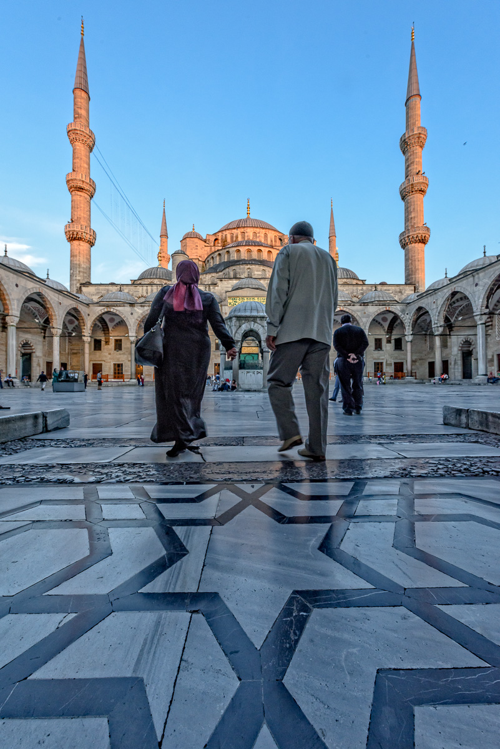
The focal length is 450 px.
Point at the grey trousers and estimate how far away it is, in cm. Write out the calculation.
Position in the image: (312, 389)
Edge pixels: (296, 341), (311, 452)
Size in pixels = √((311 - 296)² + (452 - 341)²) = 112 px
Physical size ≈ 83.6 cm
Depth = focal length · physical size / size in pixels = 450 · 83.6 / 112 = 335.9 cm
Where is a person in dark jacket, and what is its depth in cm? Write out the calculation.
Position in the image: (185, 357)
Edge pixels: (174, 456), (191, 259)
Size in pixels = √((191 - 174)² + (456 - 259)²) = 198 px
Physical size ≈ 153.7 cm
Depth = focal length · physical size / size in pixels = 450 · 153.7 / 198 = 349.3 cm
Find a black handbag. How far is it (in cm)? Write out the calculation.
Position in the image: (151, 345)
Edge pixels: (145, 366), (164, 304)
Size in pixels = √((164 - 145)² + (366 - 304)²) = 65 px
Physical size ≈ 46.5 cm
Depth = focal length · physical size / size in pixels = 450 · 46.5 / 65 = 321.9 cm
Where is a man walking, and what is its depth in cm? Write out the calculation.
Position in the image: (301, 336)
Edge pixels: (301, 221), (301, 454)
Size in pixels = 454 - 221 = 233 px
Physical size ≈ 174.9 cm
Depth = focal length · physical size / size in pixels = 450 · 174.9 / 233 = 337.8 cm
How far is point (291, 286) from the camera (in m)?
3.440
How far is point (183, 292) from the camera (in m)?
3.546
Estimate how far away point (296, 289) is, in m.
3.411
